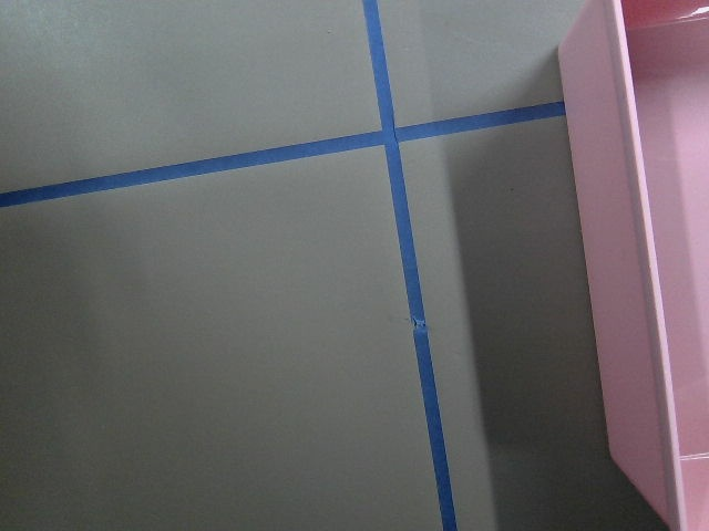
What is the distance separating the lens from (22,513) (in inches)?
15.10

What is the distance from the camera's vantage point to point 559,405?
0.364 m

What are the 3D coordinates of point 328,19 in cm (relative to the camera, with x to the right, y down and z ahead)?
(-1.9, -17.5, 36.1)

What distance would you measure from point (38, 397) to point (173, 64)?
0.865 ft

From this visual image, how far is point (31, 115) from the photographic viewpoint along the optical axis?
0.373 meters

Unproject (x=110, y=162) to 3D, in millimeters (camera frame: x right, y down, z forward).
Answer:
(-177, -77, 371)

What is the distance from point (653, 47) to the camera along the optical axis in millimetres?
350

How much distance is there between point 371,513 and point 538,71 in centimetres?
33.5

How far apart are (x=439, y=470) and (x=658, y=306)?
19.1 cm

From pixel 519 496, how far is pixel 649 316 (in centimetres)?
17.4

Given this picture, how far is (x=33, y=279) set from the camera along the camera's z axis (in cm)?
37.7

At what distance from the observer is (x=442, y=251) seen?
36.4 centimetres

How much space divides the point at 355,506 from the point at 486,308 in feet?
0.563

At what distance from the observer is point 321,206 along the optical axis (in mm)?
366

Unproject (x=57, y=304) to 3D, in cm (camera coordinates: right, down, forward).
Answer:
(-21.8, 2.7, 37.7)

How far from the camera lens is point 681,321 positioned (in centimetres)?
35.5

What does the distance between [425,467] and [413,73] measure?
28.0cm

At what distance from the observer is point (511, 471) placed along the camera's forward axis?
1.203ft
